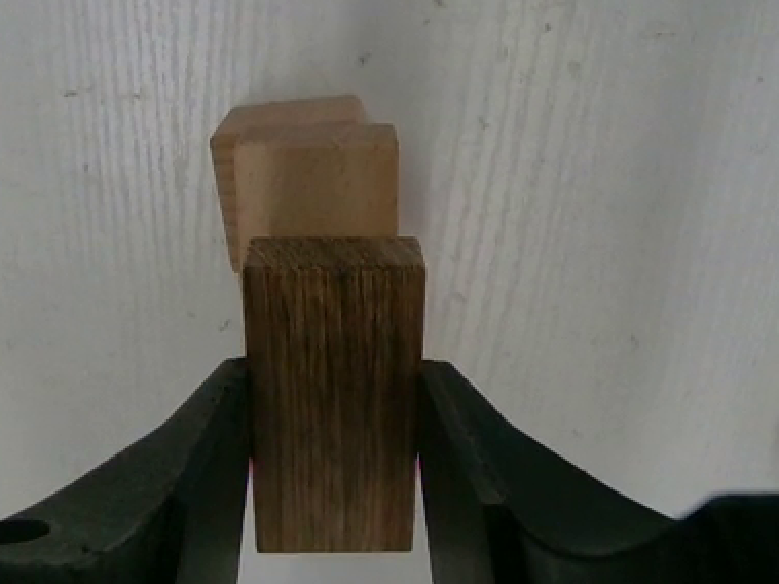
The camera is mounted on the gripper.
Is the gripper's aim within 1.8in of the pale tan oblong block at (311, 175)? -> Yes
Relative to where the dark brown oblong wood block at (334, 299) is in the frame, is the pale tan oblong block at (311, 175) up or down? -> Up
